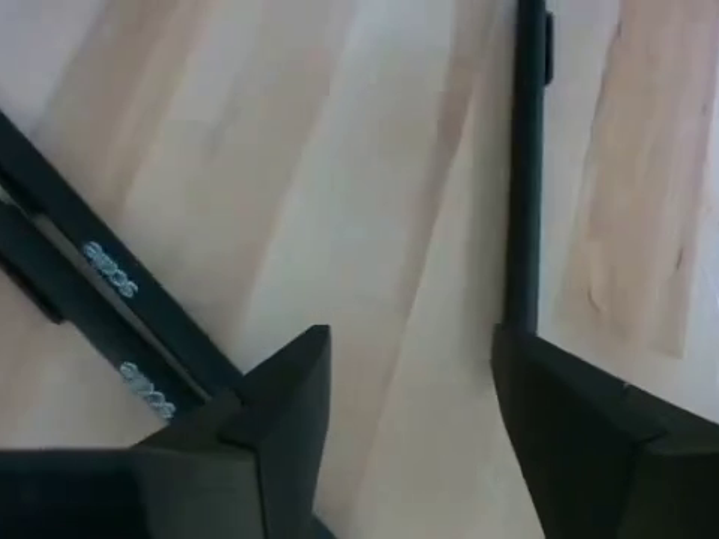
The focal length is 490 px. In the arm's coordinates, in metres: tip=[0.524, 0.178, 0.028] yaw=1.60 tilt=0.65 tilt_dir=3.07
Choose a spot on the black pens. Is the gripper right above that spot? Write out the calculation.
Black pens: pixel (77, 277)
Going straight down, the gripper lands at: (401, 363)
Offset right in the picture ≈ -0.087 m
Offset up in the picture ≈ 0.020 m
Picture right, in the arm's axes = (cos(yaw), sin(yaw)) = (cos(1.60), sin(1.60)) = (-0.029, 1.000)
Picture up, in the arm's axes = (-sin(yaw), cos(yaw)) = (-1.000, -0.029)
Move = offset right · picture right + offset up · picture up = -0.087 · (-0.029, 1.000) + 0.020 · (-1.000, -0.029) = (-0.017, -0.088) m
Goal = tip + move = (0.524, 0.178) + (-0.017, -0.088) = (0.507, 0.090) m
Distance to move = √((-0.017)² + (-0.088)²) = 0.090 m
Lined up (within 0.02 m)? 0.090 ≥ 0.02, so no
